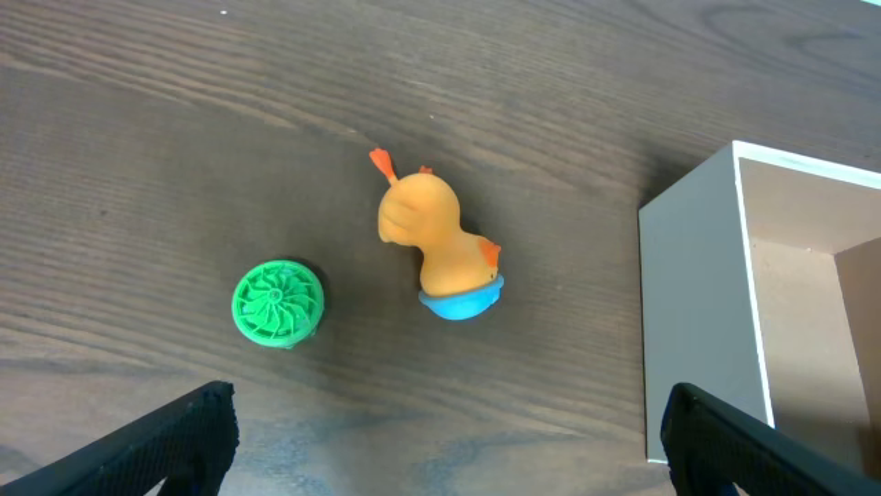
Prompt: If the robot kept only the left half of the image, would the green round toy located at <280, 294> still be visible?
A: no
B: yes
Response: B

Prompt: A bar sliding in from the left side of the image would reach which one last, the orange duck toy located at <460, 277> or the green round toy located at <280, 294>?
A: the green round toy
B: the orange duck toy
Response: B

